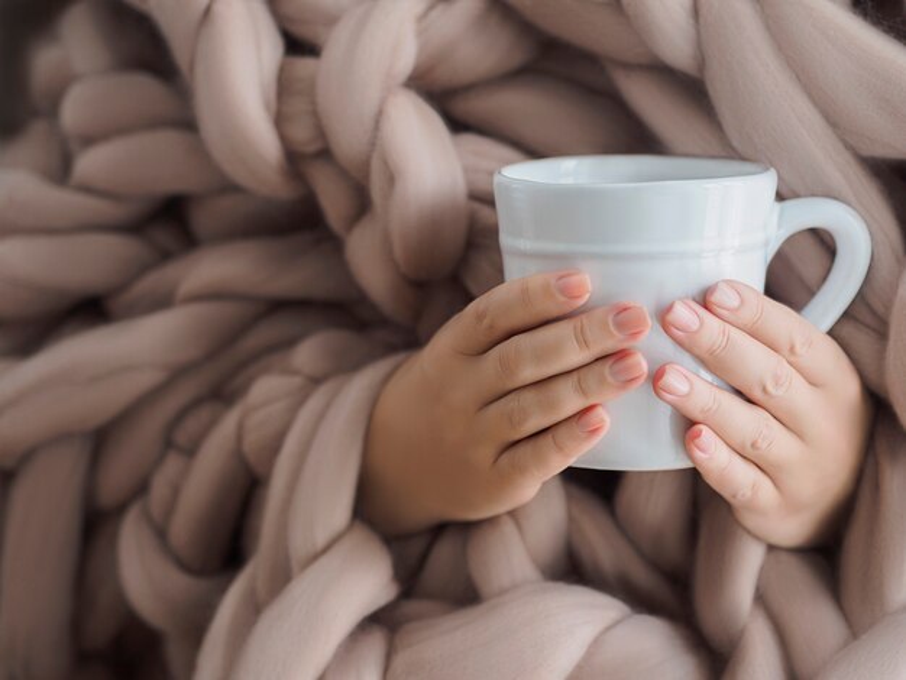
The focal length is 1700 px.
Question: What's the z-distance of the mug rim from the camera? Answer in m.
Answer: approx. 0.611 metres

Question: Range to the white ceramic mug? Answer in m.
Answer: approx. 0.550 metres

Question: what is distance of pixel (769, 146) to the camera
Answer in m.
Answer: approx. 0.596 metres

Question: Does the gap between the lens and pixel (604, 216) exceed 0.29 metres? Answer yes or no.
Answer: yes

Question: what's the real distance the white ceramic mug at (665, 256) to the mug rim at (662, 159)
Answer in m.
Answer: approx. 0.072 metres

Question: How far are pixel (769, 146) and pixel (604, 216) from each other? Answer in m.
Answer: approx. 0.084 metres

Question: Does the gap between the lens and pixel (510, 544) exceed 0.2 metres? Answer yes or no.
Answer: yes

